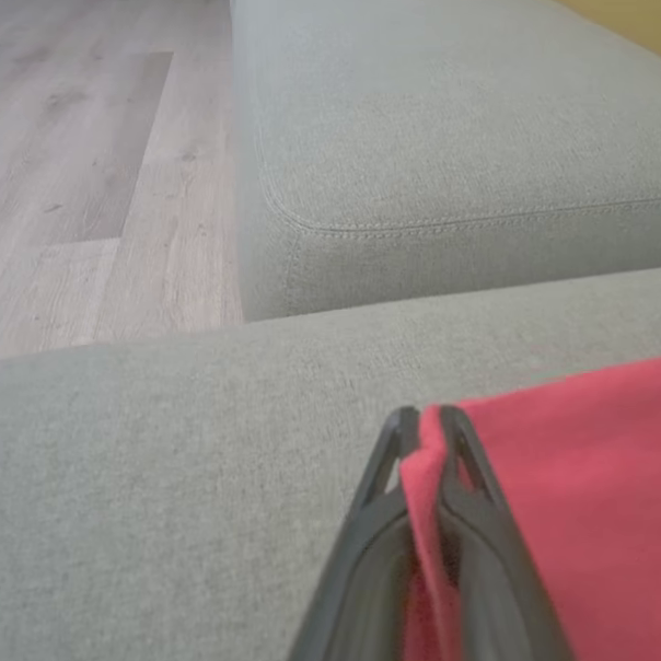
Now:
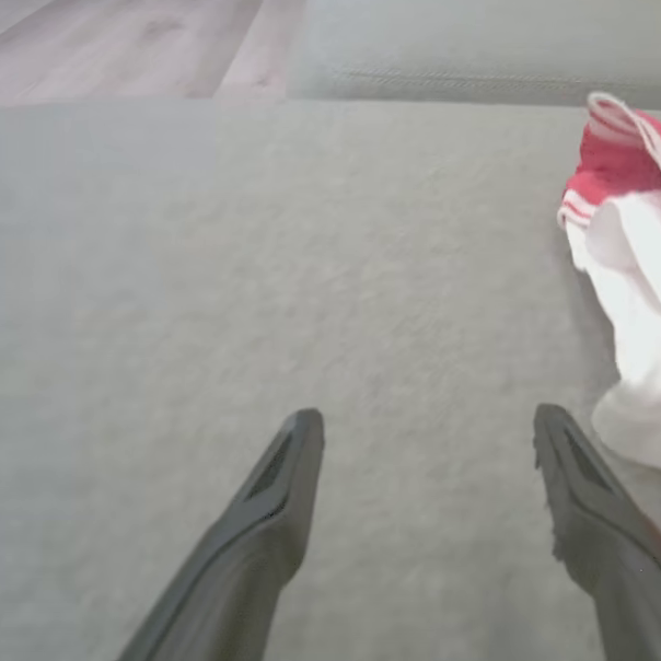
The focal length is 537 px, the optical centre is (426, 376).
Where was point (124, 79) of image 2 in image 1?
[29, 170]
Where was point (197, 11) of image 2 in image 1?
[102, 75]
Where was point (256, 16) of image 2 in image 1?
[168, 75]
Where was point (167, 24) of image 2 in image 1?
[71, 95]
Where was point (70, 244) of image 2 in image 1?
out of view
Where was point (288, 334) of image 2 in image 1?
out of view
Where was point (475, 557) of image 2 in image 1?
out of view
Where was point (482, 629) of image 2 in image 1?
out of view
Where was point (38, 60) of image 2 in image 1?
out of view
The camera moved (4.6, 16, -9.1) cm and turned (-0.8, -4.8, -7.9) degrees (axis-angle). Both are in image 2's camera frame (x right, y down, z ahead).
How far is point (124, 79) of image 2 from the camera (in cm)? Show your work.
Same point in image 1: (29, 170)
Lens distortion: too large to triangulate
Depth ≈ 130.9 cm
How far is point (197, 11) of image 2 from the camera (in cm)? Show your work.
Same point in image 1: (102, 75)
Lens distortion: too large to triangulate
Depth ≈ 177.3 cm
